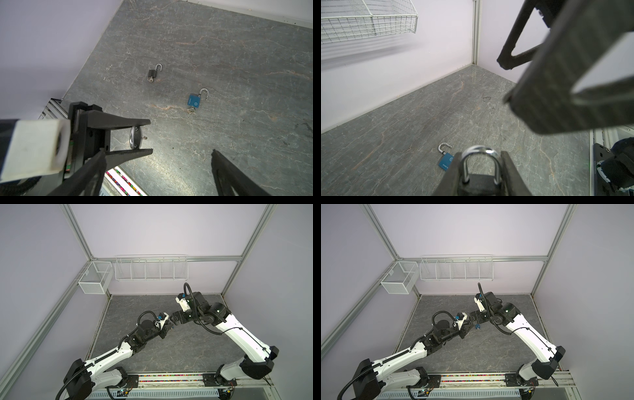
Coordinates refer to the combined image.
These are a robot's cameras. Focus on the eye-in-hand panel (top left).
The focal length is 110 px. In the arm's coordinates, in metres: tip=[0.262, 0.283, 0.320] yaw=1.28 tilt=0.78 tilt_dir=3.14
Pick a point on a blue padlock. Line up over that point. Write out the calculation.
Blue padlock: at (195, 101)
Going straight down, the gripper lands at: (180, 134)
Gap right in the image ~ 0.055 m
Gap up in the image ~ 0.104 m
Image right, in the arm's axes = (cos(yaw), sin(yaw)) = (cos(1.28), sin(1.28)) = (0.287, 0.958)
Image up, in the arm's axes = (-sin(yaw), cos(yaw)) = (-0.958, 0.287)
Move = gap right * image right + gap up * image up = 0.055 * (0.287, 0.958) + 0.104 * (-0.958, 0.287) = (-0.084, 0.083) m
Target = tip + move = (0.262, 0.283) + (-0.084, 0.083) = (0.178, 0.366) m
Distance to move = sqrt((-0.084)**2 + 0.083**2) = 0.118 m
Already lined up (within 0.02 m)? 0.118 >= 0.02, so no
